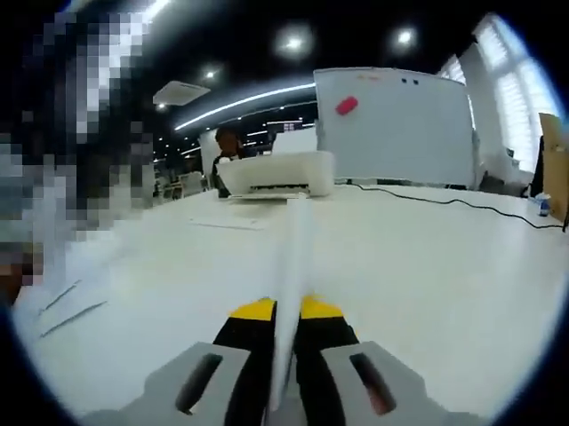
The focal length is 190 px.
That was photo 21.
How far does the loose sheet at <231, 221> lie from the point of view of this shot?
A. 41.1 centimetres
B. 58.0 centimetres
A
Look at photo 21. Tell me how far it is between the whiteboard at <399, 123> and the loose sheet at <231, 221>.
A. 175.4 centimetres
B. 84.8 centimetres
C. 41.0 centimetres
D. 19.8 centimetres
B
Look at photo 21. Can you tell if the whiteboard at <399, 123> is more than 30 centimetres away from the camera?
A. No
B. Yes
B
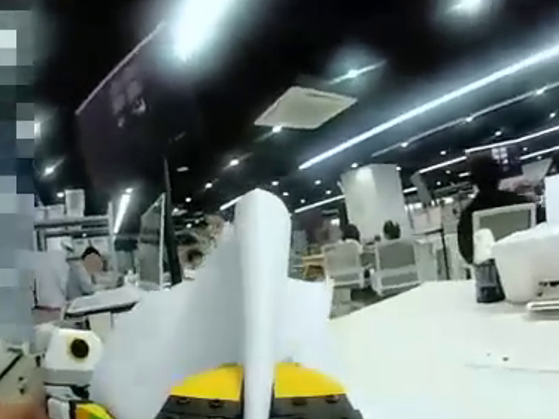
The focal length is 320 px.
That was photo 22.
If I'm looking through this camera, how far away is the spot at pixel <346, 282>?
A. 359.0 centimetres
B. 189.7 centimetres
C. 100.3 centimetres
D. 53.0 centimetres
A
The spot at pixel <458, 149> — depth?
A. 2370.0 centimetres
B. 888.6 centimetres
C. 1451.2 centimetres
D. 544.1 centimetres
D
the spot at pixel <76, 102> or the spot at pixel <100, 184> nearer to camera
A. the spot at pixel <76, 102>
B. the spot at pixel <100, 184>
B
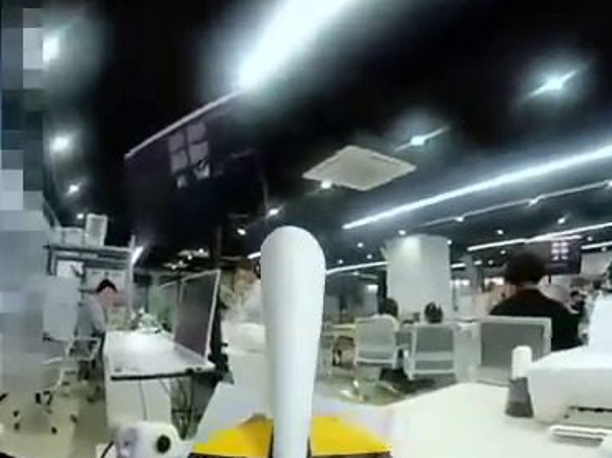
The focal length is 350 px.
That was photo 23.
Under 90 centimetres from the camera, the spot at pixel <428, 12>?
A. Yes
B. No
B
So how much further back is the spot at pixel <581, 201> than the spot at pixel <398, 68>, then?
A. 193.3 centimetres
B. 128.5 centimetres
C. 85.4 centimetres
A
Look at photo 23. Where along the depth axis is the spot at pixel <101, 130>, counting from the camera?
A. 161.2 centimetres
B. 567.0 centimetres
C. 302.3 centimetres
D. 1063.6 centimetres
C
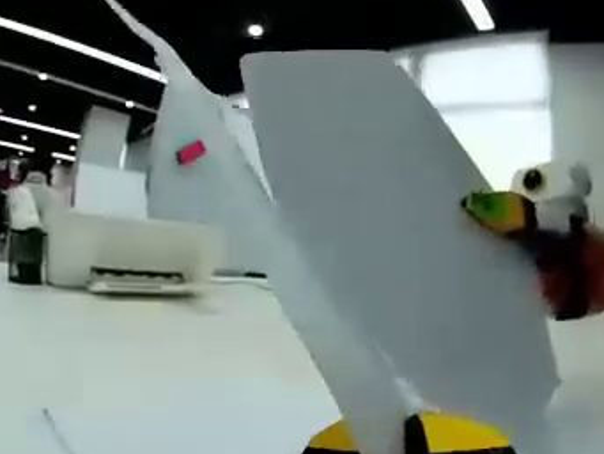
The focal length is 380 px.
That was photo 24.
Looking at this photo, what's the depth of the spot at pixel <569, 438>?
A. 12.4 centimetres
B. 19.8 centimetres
B
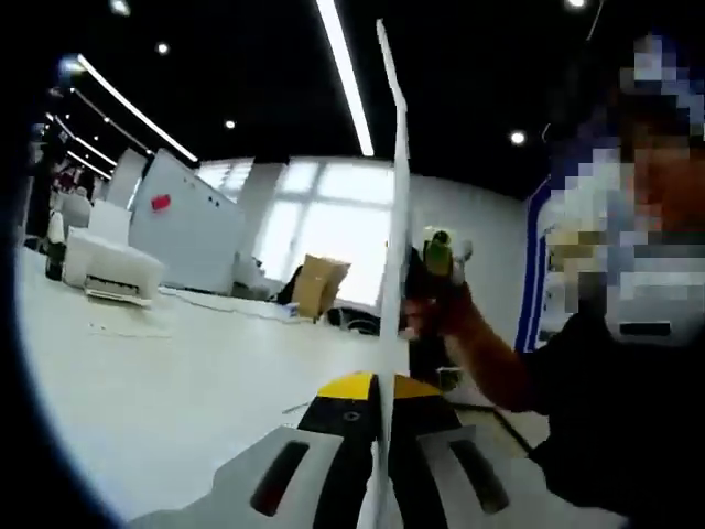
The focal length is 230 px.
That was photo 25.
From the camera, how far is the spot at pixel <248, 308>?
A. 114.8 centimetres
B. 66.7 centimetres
A
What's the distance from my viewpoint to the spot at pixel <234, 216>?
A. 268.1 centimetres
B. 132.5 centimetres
B
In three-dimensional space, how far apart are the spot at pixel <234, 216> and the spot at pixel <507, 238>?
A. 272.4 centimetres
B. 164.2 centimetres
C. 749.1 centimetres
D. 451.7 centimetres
A
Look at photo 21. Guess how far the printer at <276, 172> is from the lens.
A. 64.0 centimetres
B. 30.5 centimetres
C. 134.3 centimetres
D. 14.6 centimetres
A
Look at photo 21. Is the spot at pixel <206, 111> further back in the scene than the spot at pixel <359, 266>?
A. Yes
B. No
A
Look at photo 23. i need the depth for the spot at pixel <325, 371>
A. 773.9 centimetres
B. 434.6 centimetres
B
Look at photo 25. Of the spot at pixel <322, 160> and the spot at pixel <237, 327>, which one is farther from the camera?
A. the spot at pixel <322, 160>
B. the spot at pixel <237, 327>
A
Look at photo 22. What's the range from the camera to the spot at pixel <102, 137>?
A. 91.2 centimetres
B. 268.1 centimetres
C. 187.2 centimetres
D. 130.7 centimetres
A
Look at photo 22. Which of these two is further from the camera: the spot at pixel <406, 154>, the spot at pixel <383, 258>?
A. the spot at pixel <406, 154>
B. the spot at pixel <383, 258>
A
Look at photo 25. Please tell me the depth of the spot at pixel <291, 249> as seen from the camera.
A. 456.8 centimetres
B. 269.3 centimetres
B
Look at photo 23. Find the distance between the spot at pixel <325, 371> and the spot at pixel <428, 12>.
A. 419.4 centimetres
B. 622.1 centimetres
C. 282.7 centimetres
A
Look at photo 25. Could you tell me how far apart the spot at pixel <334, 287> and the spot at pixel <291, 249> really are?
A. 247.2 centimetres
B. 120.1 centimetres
B
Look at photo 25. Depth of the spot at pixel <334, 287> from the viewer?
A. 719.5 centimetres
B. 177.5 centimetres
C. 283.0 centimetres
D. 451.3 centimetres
B
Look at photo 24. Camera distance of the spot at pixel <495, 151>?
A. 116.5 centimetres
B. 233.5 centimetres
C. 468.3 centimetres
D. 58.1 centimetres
B
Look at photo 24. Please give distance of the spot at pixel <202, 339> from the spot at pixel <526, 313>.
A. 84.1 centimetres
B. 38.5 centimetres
B
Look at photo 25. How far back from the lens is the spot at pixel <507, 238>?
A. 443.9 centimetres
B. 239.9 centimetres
B
